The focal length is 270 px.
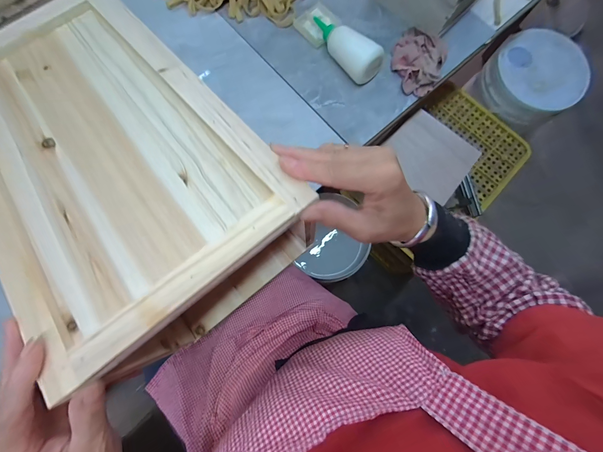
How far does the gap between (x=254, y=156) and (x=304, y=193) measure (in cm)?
5.6

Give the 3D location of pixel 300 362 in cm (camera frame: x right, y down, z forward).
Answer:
(-0.1, 13.7, 27.4)

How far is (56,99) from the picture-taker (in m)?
0.271

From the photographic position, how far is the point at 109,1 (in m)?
0.289

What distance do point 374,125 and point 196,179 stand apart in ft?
1.216

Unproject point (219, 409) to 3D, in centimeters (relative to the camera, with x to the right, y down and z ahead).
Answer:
(-12.9, 29.0, 43.0)

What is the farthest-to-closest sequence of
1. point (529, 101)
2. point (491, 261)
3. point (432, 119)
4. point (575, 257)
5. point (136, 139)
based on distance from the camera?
point (575, 257), point (529, 101), point (432, 119), point (491, 261), point (136, 139)

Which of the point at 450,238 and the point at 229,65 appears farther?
the point at 229,65

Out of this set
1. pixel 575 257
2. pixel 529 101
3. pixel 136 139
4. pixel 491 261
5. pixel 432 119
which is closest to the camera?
pixel 136 139

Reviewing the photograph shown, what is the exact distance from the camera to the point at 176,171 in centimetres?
24.3

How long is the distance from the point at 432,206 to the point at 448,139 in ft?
1.564

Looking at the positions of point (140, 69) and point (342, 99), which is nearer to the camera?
point (140, 69)

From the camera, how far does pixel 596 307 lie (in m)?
1.316

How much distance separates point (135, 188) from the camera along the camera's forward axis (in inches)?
9.44

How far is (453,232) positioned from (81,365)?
13.09 inches

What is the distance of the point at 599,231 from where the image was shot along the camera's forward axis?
3.972 ft

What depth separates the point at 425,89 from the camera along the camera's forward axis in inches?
20.40

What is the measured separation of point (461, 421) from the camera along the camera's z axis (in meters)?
0.174

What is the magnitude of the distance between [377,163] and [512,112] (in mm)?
1043

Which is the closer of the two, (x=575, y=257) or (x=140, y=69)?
(x=140, y=69)

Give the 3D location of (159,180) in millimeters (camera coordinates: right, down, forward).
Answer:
(-125, -40, 241)

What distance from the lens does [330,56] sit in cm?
52.2

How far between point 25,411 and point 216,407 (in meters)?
0.300
